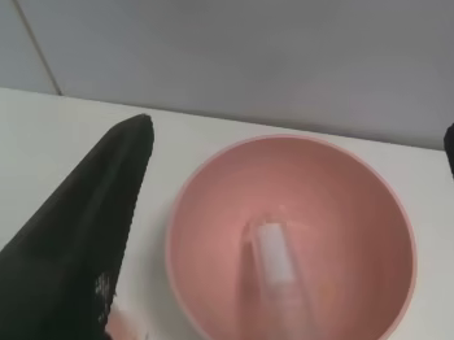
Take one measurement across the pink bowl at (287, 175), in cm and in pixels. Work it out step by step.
True size: about 14.5 cm
Edge pixels: (166, 254), (414, 254)
Size in pixels = 414 - 166 = 248 px
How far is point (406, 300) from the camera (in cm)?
23.2
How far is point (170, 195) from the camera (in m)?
0.341
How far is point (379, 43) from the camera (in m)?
0.301
